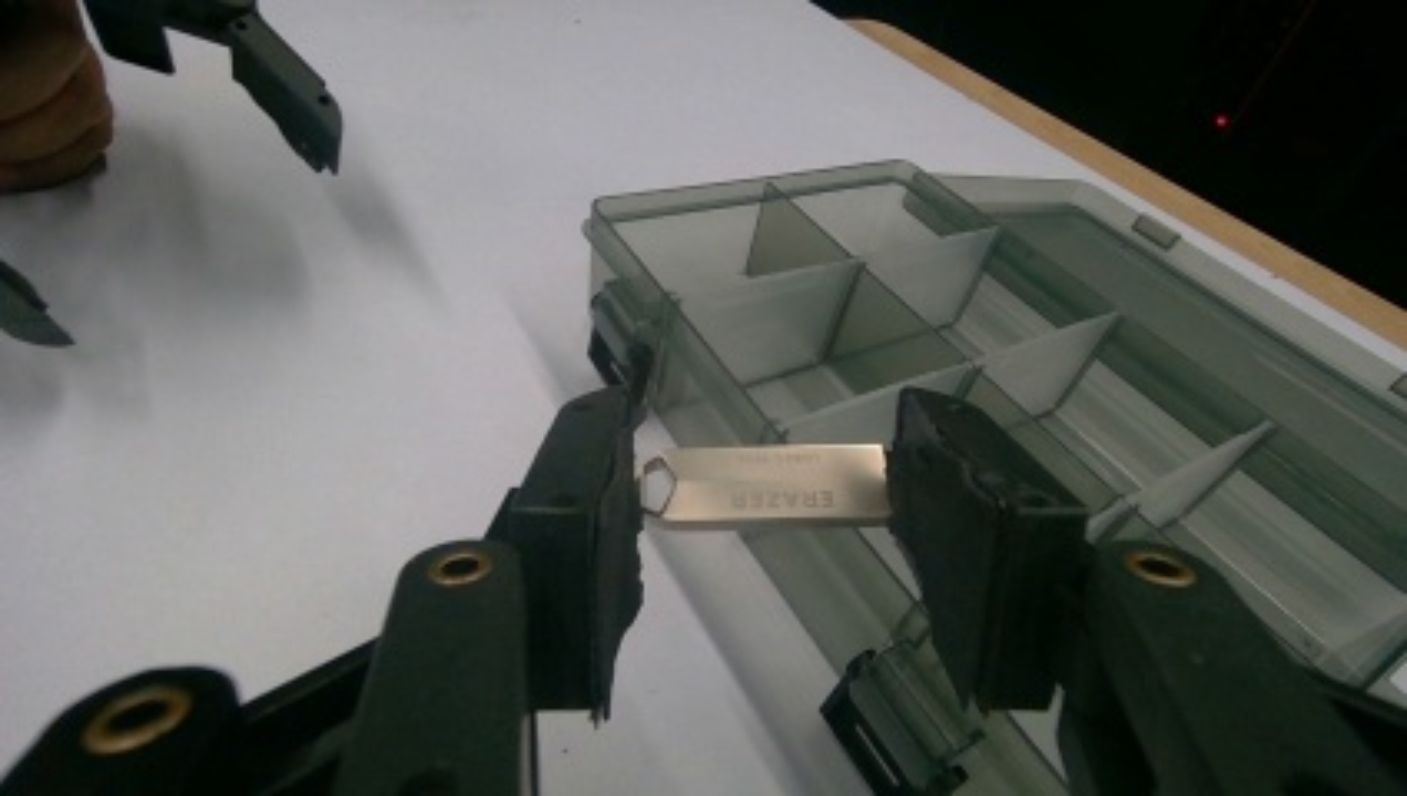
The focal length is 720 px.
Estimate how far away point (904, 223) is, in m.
0.280
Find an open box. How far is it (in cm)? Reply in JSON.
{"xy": [997, 313], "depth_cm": 25.1}
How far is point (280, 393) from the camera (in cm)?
19.8
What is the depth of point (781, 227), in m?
0.239
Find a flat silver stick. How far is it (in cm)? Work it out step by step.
Pixel: (764, 485)
Edges: (765, 445), (767, 525)
Apparent size = √((767 - 765)² + (525 - 445)²) = 80 px
Real size ≈ 1.1 cm
Depth = focal length × real size / apparent size = 720 × 1.1 / 80 = 9.9 cm
